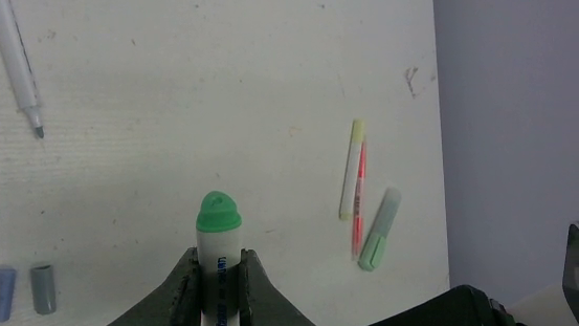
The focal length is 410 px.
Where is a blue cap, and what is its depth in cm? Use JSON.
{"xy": [3, 279], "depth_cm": 24.8}
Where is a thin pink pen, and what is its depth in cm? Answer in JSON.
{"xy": [359, 223], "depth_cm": 50.0}
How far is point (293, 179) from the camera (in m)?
0.428
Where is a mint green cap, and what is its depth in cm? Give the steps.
Position in the image: (219, 216)
Edges: (199, 211), (237, 211)
Apparent size = 237 - 199 = 38 px
Actual size ≈ 1.1 cm
Depth = focal length · actual size / apparent size = 410 · 1.1 / 38 = 11.9 cm
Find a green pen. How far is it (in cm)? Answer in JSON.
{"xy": [375, 244], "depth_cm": 50.7}
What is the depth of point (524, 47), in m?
0.609
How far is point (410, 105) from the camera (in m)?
0.594
